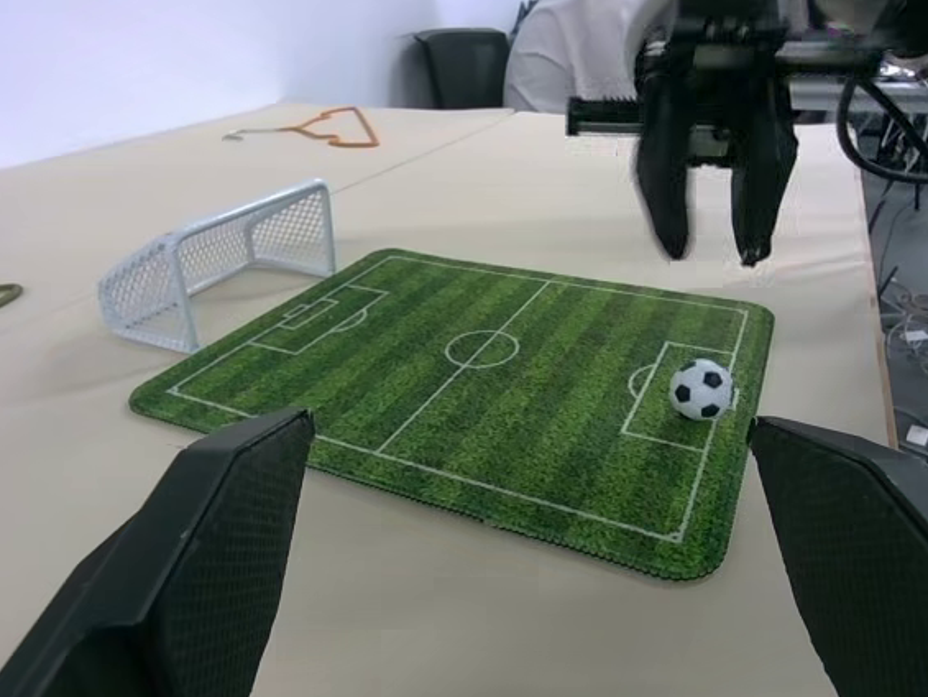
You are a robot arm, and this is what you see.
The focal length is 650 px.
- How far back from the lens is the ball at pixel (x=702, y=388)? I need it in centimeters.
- ~23.2 centimeters
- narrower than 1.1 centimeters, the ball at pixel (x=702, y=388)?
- no
